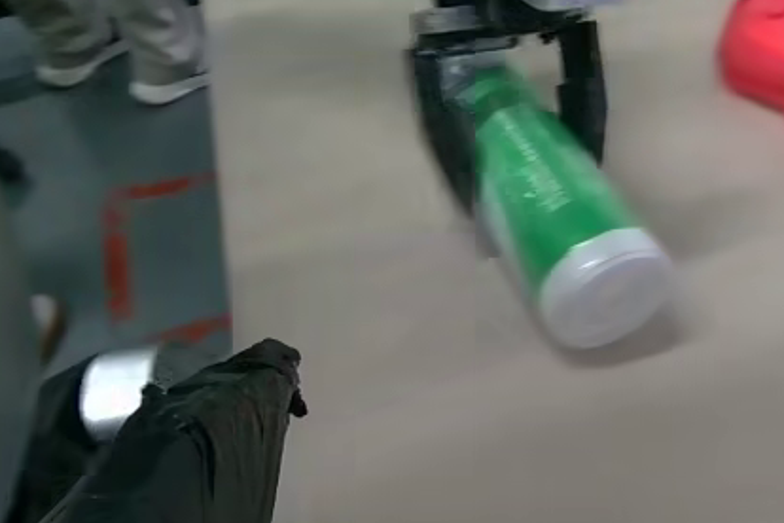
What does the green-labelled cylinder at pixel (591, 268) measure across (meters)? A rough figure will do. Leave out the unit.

0.05

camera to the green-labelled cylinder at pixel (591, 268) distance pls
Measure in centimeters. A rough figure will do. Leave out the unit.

25

